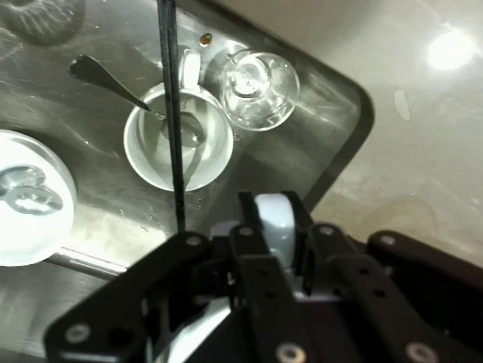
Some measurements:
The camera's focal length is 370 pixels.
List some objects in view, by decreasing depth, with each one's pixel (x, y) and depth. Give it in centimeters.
1. clear drinking glass: [259, 91], 42.7 cm
2. metal spoon: [85, 68], 28.6 cm

